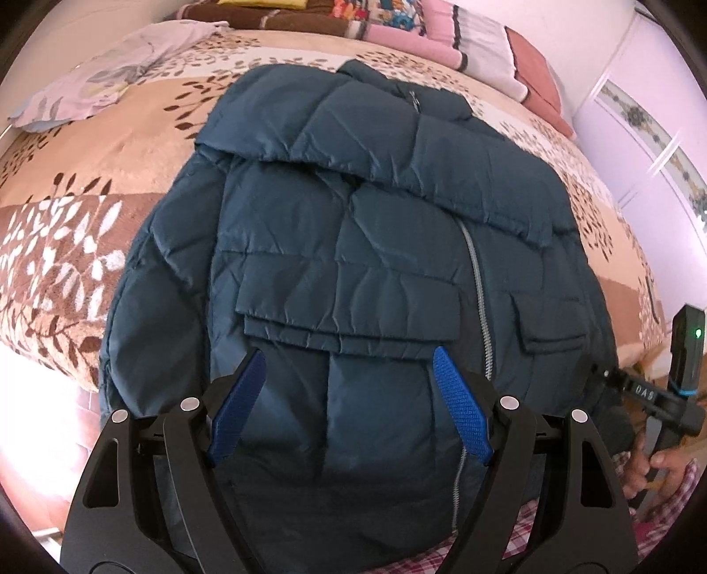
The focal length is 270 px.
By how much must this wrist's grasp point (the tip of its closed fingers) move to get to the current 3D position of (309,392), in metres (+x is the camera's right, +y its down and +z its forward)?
(-0.022, 0.028, 0.015)

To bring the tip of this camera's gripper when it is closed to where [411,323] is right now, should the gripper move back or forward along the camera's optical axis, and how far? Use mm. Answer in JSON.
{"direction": "forward", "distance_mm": 34}

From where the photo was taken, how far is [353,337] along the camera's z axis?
15.8 centimetres

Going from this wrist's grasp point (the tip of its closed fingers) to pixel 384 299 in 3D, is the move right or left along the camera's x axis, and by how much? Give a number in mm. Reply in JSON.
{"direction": "right", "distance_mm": 23}

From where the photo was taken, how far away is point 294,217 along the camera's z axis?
0.592 ft

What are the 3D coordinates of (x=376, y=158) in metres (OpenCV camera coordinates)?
(0.023, -0.103, 0.205)

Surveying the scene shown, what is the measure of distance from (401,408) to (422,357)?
0.115 ft

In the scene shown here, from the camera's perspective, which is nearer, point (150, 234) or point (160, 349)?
point (160, 349)

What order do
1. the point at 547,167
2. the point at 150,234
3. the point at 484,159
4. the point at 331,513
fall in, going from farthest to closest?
the point at 547,167 → the point at 484,159 → the point at 150,234 → the point at 331,513

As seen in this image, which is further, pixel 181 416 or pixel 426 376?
pixel 426 376

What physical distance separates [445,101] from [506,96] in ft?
2.504

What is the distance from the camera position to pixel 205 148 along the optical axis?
196 mm

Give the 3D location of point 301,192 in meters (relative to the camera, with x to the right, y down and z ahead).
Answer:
(-0.035, -0.067, 0.191)

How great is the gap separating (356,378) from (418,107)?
1.343ft

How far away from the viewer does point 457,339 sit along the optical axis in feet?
0.554

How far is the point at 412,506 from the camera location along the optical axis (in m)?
0.141

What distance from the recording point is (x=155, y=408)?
10.5cm

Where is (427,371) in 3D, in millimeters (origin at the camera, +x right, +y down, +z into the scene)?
(51, 58, 164)

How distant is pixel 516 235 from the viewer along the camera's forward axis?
0.791ft

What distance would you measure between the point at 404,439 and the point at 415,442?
0.033 feet

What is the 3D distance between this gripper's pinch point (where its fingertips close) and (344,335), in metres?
0.027

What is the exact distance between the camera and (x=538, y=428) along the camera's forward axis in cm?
6.0

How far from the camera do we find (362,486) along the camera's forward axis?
0.143m

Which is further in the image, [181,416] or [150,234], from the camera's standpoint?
[150,234]

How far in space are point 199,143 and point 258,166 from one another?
0.236ft

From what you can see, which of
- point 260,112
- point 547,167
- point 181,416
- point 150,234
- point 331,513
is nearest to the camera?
point 181,416

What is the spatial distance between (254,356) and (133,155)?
0.983 feet
